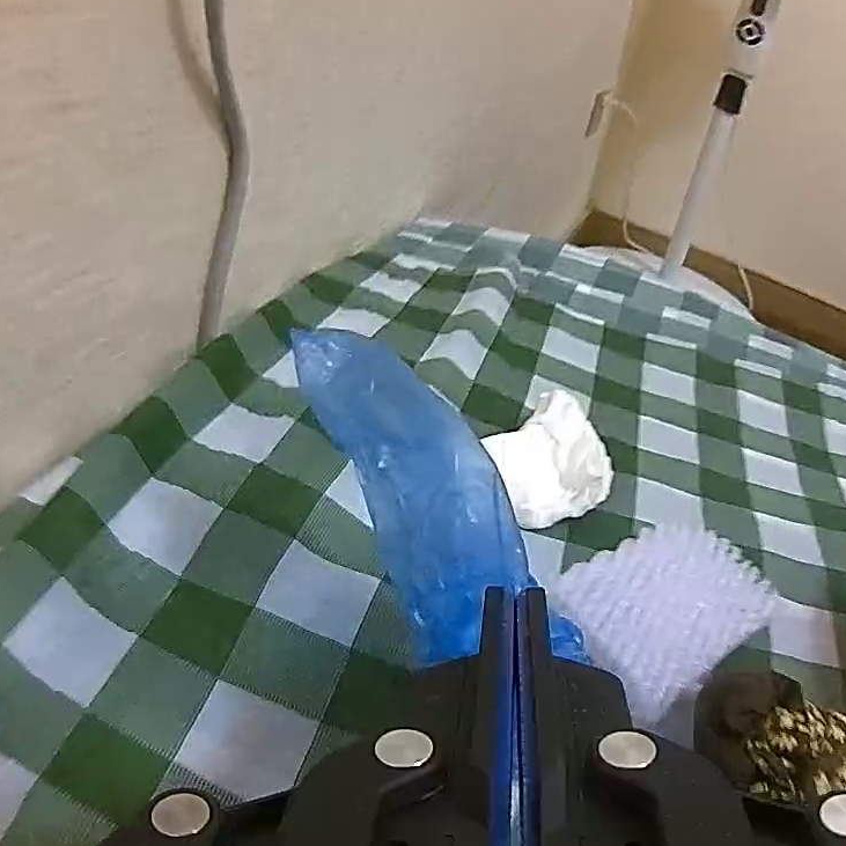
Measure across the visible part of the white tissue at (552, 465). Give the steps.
True size ≈ 4.5 cm
Edges: (531, 416), (574, 515)
Size in the image = √((574 − 531)² + (515 − 416)²) = 108 px
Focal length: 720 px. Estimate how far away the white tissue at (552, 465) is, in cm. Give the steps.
Depth = focal length × true size / size in the image = 720 × 4.5 / 108 = 30.0 cm
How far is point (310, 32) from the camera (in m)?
0.28
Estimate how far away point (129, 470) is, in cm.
21.8
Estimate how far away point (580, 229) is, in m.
1.44
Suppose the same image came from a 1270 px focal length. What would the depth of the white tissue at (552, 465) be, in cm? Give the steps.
Depth = focal length × true size / size in the image = 1270 × 4.5 / 108 = 52.9 cm
